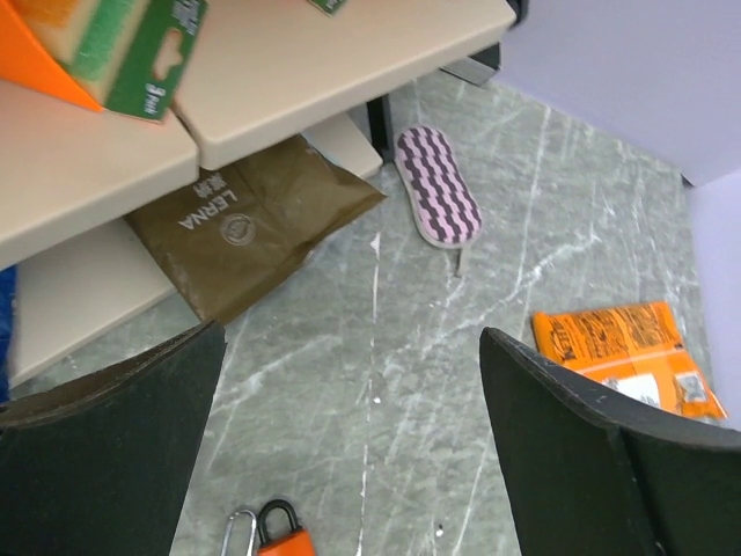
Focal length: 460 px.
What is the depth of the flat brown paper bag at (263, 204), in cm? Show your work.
Physical span ≈ 16.2 cm
Edges: (168, 277), (325, 158)
Span in pixels = sqrt((325 - 168)^2 + (277 - 158)^2) = 197 px
Distance from the camera = focal length * physical span / span in pixels = 460 * 16.2 / 197 = 37.8 cm
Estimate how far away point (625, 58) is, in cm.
59.4
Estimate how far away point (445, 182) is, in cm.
52.8
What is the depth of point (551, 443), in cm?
9.0
